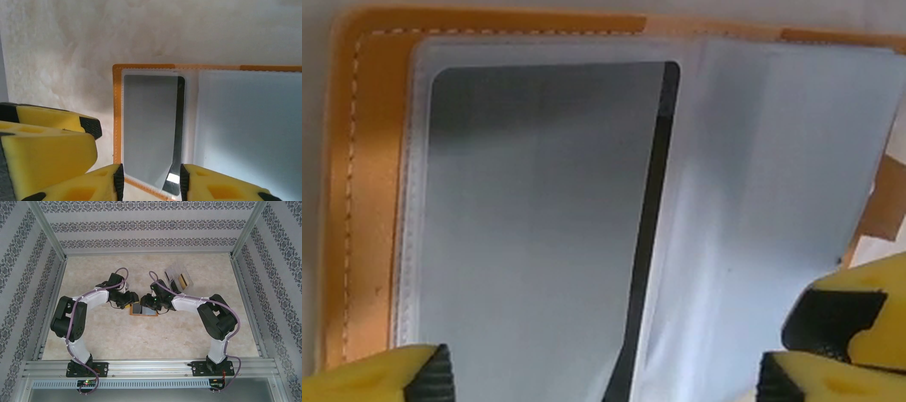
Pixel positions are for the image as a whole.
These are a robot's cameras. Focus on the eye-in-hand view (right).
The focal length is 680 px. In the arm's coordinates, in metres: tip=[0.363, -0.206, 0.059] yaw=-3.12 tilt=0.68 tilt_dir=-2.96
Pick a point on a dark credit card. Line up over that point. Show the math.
Dark credit card: pixel (552, 233)
Spot straight below the gripper: (490, 280)
Error right in the picture ≈ 0.013 m
Error up in the picture ≈ 0.006 m
Picture right, in the arm's axes = (cos(yaw), sin(yaw)) = (cos(-3.12), sin(-3.12)) = (-1.000, -0.022)
Picture up, in the arm's axes = (-sin(yaw), cos(yaw)) = (0.022, -1.000)
Move = error right × picture right + error up × picture up = 0.013 × (-1.000, -0.022) + 0.006 × (0.022, -1.000) = (-0.013, -0.006) m
New position = tip + move = (0.363, -0.206) + (-0.013, -0.006) = (0.350, -0.212) m
Length of the move = √((-0.013)² + (-0.006)²) = 0.014 m
Lined up before the move (within 0.02 m)? 0.014 < 0.02, so yes
